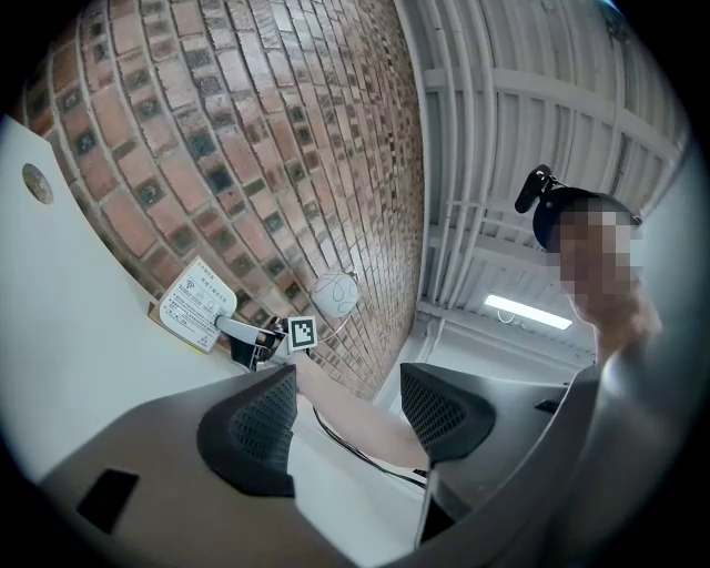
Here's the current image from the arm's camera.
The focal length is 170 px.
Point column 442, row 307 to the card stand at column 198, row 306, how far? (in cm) 289.8 cm
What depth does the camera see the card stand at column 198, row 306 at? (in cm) 22.6 cm
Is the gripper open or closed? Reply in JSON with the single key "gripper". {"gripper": "open"}
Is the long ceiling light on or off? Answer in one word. On
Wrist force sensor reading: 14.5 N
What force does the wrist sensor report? 14.5 N
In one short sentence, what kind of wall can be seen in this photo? There is a brick wall with reddish and dark bricks.
